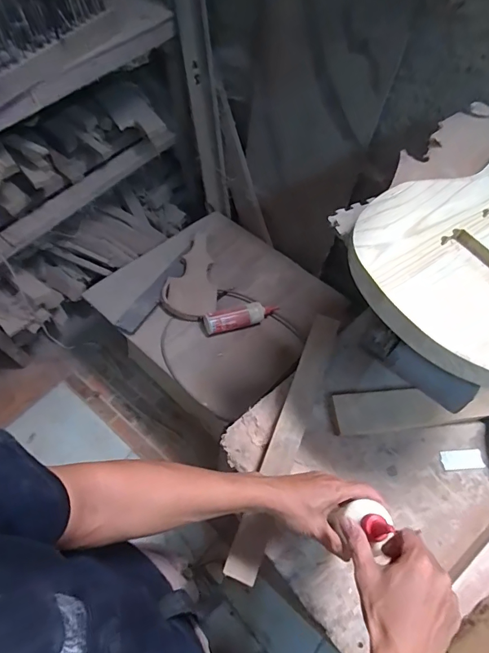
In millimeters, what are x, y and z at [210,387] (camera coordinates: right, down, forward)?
(-98, 172, 1151)

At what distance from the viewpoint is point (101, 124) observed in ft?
4.00

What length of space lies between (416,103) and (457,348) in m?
0.75

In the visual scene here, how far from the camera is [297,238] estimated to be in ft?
4.67

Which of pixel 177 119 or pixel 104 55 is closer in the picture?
pixel 104 55

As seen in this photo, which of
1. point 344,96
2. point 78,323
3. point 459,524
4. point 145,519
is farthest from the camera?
point 78,323

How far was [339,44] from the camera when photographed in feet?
3.35

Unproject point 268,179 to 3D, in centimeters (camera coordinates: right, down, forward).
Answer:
(8.4, -50.9, 139.2)

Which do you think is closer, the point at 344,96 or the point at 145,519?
the point at 145,519

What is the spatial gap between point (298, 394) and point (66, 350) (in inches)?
40.94

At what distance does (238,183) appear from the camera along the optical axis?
1.44 meters

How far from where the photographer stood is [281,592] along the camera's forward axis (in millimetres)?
1212

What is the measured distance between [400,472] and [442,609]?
33.0cm

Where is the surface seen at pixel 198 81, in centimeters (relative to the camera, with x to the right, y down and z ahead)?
(-13.9, -74.5, 121.2)

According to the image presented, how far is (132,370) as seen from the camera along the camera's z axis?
4.868 feet

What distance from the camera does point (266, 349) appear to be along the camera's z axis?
120.7 cm

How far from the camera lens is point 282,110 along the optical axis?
125.8cm

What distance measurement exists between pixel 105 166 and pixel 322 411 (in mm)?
1038

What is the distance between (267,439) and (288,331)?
1.786 ft

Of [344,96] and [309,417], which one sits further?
[344,96]

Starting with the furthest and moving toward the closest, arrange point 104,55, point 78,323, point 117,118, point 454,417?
point 78,323, point 117,118, point 104,55, point 454,417

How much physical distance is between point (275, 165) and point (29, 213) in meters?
0.79

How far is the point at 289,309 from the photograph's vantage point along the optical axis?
1.34 metres
